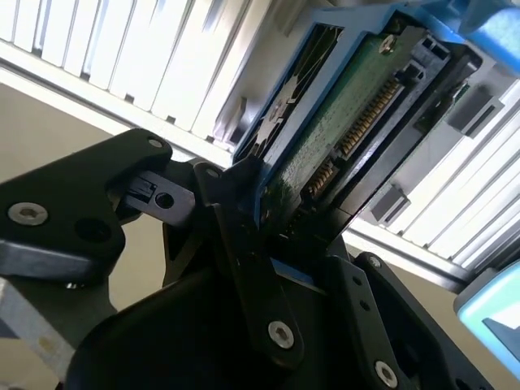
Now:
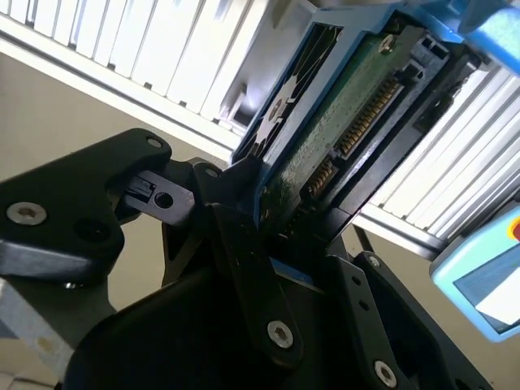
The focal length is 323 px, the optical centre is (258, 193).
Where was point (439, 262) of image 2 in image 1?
[467, 297]
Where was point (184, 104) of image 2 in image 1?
[173, 120]
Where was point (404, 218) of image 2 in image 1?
[425, 247]
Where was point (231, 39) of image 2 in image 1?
[227, 44]
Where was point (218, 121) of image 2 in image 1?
[212, 139]
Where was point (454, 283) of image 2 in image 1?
[484, 321]
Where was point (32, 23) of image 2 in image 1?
out of view
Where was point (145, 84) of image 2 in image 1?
[126, 97]
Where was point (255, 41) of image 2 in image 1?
[255, 47]
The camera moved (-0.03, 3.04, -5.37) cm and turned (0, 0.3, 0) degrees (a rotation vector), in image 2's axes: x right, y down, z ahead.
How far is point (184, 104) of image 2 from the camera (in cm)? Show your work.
Match in image 1: (173, 120)
Lens distortion: small
With the camera's turn undone = (173, 120) rotated by (0, -0.3, 0) degrees = (171, 120)
Shift in y = 120 − 104 = 16 px
Pixels from centre = 120 − 193 = -73 px
Depth = (focal length × move down − pixels from centre × move ahead) ÷ shift = (323 × 3.04 − (-73) × (-5.37)) ÷ 16 = (981.92 − 392.01) ÷ 16 = 589.91 ÷ 16 = 36.9 cm
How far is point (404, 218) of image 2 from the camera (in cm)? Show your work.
Match in image 1: (425, 247)
Lens distortion: small
With the camera's turn undone = (425, 247) rotated by (0, -0.3, 0) degrees = (423, 247)
Shift in y = 247 − 218 = 29 px
Pixels from centre = 247 − 193 = 54 px
Depth = (focal length × move down − pixels from centre × move ahead) ÷ shift = (323 × 3.04 − 54 × (-5.37)) ÷ 29 = (981.92 − (-289.98)) ÷ 29 = 1271.9 ÷ 29 = 43.9 cm
